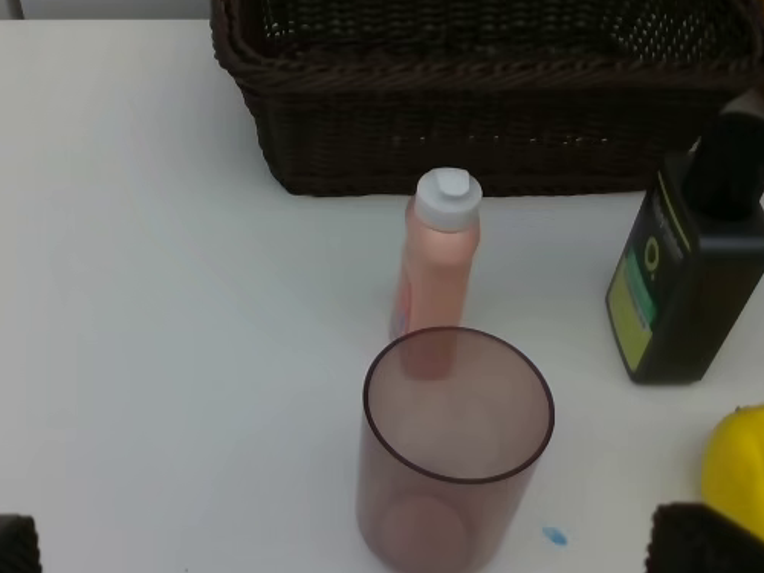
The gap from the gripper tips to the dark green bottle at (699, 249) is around 307 mm.
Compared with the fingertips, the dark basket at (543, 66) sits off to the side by 112 mm right.
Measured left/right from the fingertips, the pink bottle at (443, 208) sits 51 mm right.
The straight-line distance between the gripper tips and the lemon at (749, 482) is 308 mm.
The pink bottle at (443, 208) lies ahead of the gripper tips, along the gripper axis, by 275 mm.
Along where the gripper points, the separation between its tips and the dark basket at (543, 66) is 379 mm.
